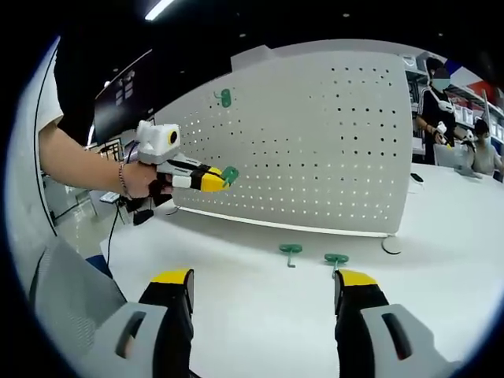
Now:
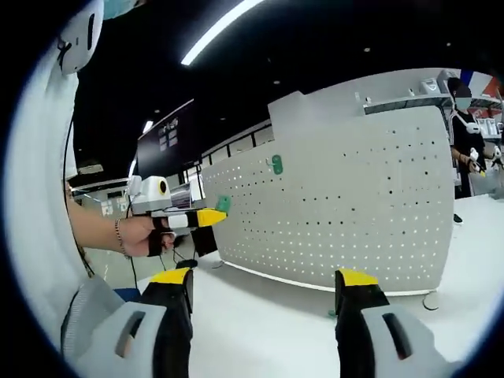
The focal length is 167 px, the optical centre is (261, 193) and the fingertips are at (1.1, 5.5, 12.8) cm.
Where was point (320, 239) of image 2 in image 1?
[274, 182]
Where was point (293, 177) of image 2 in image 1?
[245, 113]
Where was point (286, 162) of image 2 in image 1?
[237, 98]
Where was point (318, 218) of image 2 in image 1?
[273, 160]
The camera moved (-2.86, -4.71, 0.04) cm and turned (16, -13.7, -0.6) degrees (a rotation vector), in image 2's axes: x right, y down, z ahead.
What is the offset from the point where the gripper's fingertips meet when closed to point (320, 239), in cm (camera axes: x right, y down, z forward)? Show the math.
Match in image 1: (274, 182)
Lens distortion: too large to triangulate
Depth ≈ 33.8 cm
Right of the camera ≈ 12.7 cm
Down from the camera ≈ 10.0 cm
From the fingertips = (right, down, depth) - fingertips = (12.7, 10.0, 33.8) - (1.1, 5.5, 12.8) = (11.6, 4.5, 21.0) cm
If I closed now, would that point be between the fingertips? no
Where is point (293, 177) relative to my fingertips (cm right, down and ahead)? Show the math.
Match in image 1: (245, 113)
Lens distortion: too large to triangulate
Depth ≈ 35.7 cm
Right of the camera = (x - centre x) × depth / focal length = (293 - 261) × 35.7 / 167 = 6.8 cm
Down from the camera = (y - centre y) × depth / focal length = (177 - 193) × 35.7 / 167 = -3.4 cm
From the fingertips = (right, down, depth) - fingertips = (6.8, -3.4, 35.7) - (1.1, 5.5, 12.8) = (5.7, -8.9, 22.9) cm
If I closed now, would that point be between the fingertips? no
